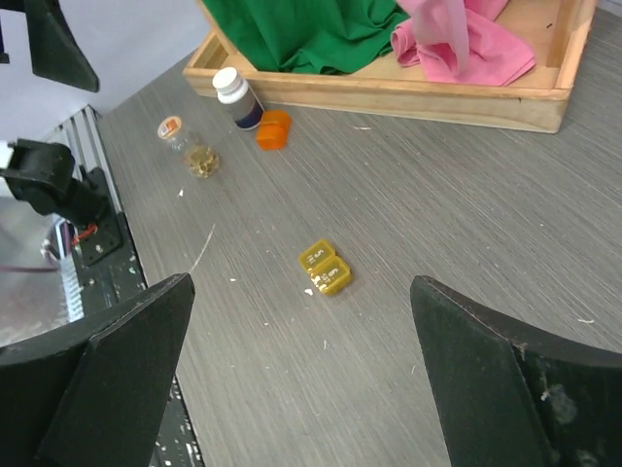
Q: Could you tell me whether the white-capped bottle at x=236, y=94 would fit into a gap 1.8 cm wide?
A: no
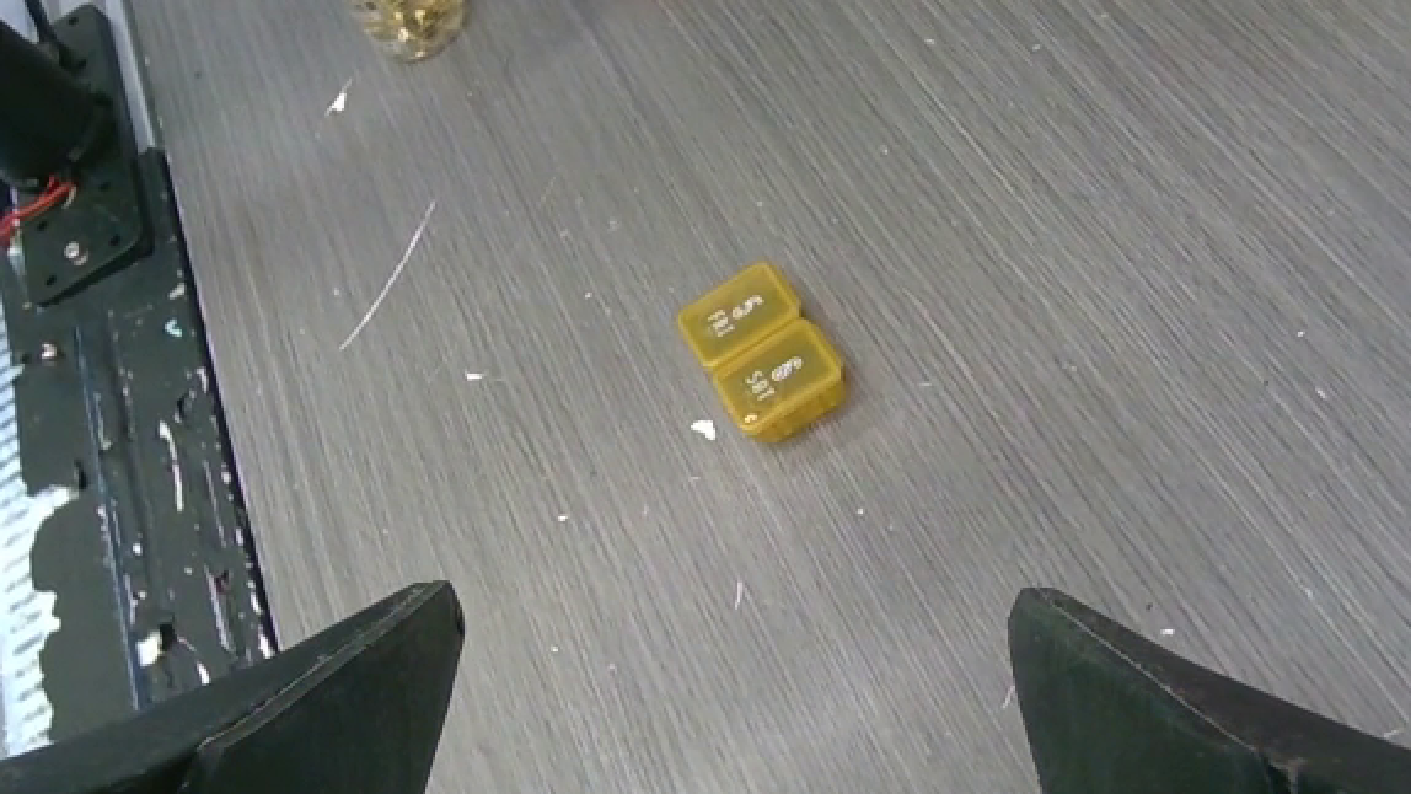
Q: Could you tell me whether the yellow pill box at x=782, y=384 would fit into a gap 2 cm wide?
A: no
